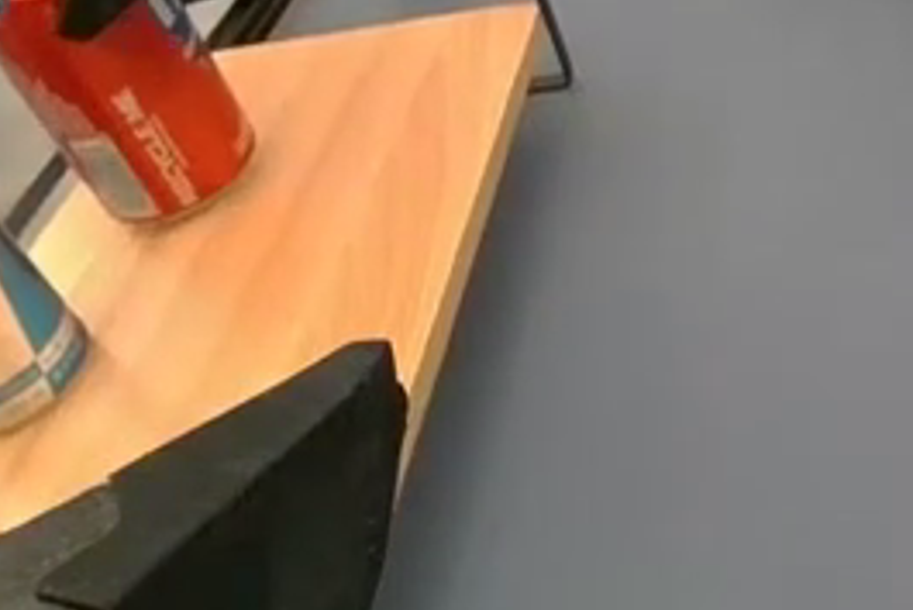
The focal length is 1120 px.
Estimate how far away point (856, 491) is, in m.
0.331
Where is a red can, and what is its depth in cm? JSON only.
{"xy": [108, 56], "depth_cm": 39.5}
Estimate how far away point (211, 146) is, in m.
0.437
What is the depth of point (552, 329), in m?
0.415
